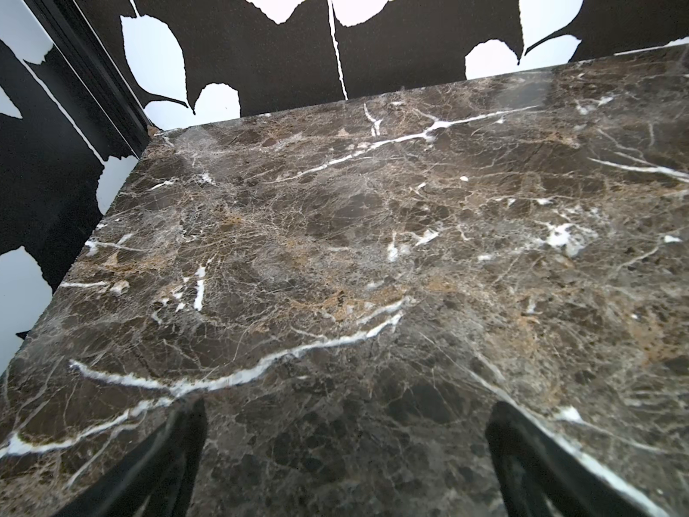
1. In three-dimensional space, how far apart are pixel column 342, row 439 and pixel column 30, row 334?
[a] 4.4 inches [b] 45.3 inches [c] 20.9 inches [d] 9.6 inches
[d]
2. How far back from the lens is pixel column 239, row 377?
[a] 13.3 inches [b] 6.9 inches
[b]
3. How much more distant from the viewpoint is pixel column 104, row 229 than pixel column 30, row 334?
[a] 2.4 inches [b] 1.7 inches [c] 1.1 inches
[a]
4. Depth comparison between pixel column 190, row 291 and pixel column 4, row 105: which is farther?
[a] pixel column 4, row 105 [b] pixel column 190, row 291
[a]
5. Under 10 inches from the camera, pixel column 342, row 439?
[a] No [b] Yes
[b]
